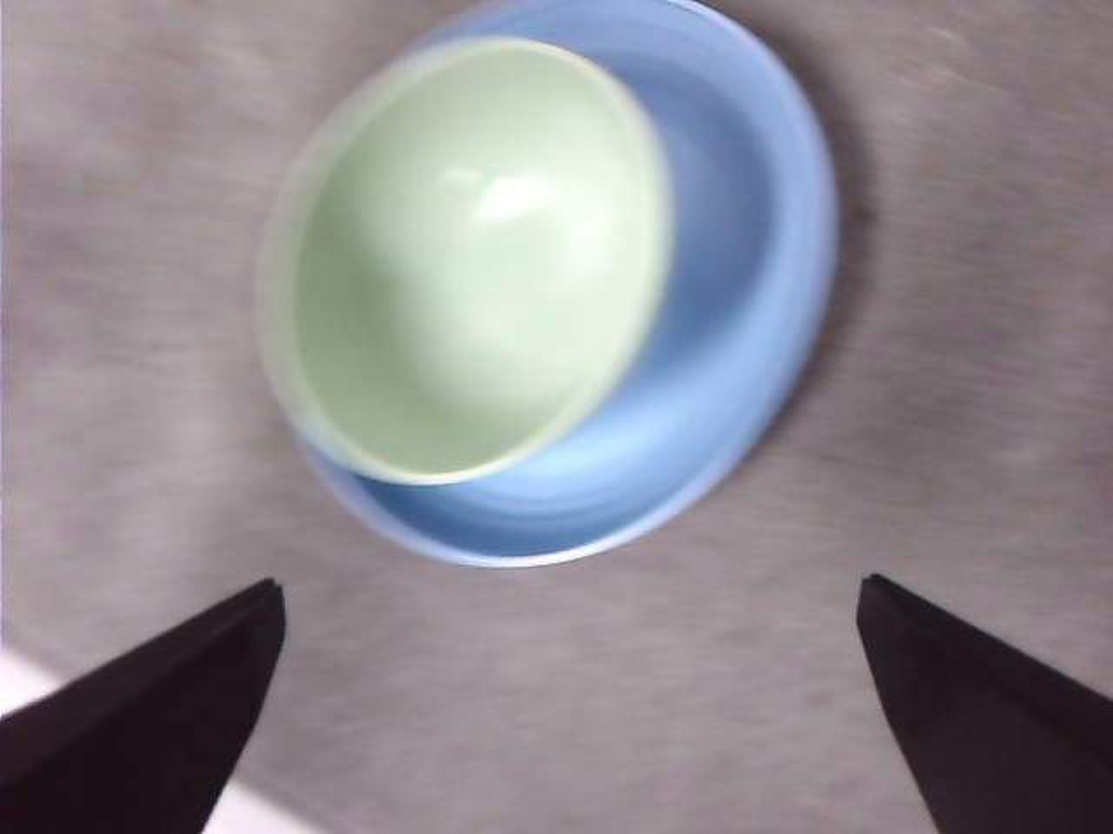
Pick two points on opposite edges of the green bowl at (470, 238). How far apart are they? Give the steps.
Real size ≈ 13.4 cm
Edge pixels: (465, 44), (465, 478)
Size in pixels = 478 − 44 = 434 px
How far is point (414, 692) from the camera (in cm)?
28.8
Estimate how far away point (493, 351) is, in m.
0.28
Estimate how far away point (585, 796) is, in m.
0.26
